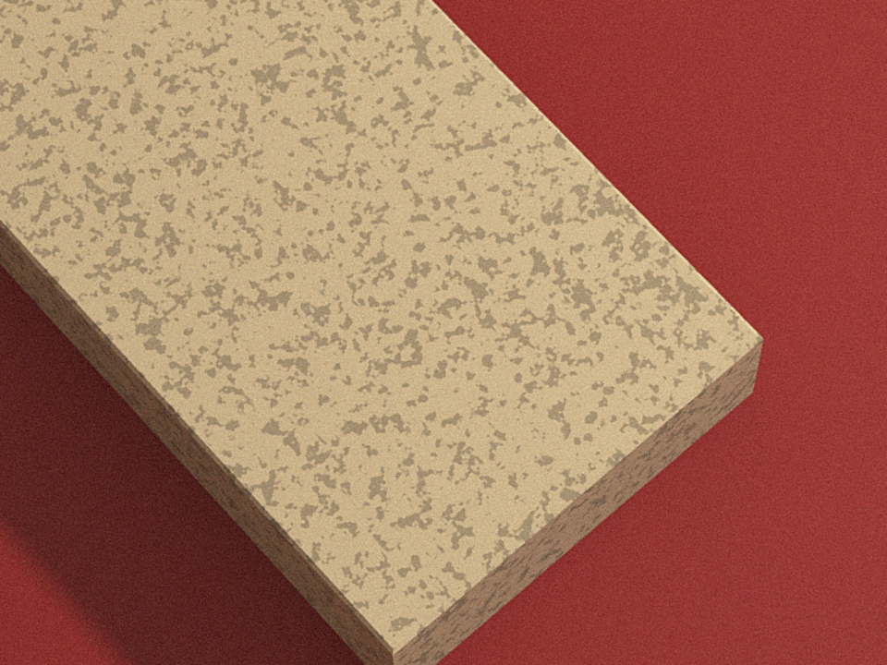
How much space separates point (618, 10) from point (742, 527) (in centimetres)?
11.9

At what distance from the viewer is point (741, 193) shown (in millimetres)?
809

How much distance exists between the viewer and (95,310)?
76.5 cm

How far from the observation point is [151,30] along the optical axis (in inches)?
30.95

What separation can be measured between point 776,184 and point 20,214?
16.0cm

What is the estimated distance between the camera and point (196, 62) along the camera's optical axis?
2.571 ft

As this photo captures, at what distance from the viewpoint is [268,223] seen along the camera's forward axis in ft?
2.53

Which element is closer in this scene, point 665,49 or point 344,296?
point 344,296

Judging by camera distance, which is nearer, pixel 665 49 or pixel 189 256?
pixel 189 256

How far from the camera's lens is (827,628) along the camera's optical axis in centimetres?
77.5

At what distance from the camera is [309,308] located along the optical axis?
764mm

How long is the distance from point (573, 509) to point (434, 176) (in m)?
0.07

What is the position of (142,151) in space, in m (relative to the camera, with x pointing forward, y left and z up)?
(0.777, 0.061, 0.037)

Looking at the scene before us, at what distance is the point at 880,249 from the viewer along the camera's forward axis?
80.4 centimetres

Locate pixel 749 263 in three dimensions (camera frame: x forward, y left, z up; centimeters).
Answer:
(80.3, -6.4, 1.4)

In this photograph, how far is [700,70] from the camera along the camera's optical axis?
819 mm

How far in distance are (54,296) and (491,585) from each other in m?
0.11

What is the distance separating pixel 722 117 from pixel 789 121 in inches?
0.56

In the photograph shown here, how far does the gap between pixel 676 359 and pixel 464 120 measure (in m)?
0.07

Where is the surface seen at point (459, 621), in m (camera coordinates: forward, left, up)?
(0.759, -0.003, -0.057)
